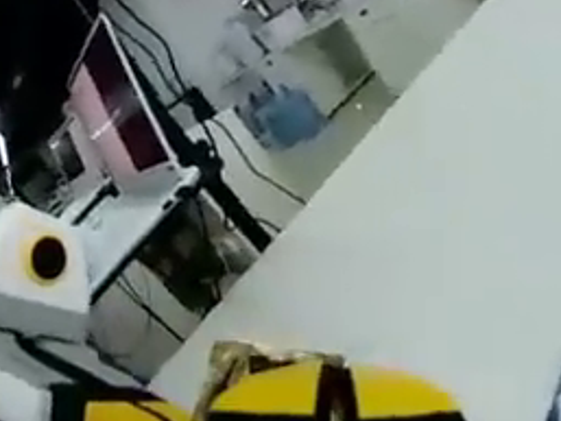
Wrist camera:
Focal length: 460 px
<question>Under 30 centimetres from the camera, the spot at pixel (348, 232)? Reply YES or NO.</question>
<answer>NO</answer>
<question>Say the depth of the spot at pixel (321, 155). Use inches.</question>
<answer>The camera is 119.9 inches from the spot at pixel (321, 155).</answer>
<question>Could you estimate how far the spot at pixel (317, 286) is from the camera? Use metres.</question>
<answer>Estimated at 0.455 metres.</answer>
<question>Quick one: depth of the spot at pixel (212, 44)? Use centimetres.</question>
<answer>Roughly 393.5 centimetres.</answer>
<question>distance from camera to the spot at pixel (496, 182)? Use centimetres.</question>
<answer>Roughly 38.9 centimetres.</answer>
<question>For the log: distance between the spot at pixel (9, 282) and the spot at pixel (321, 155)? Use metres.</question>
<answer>I'd say 2.910 metres.</answer>
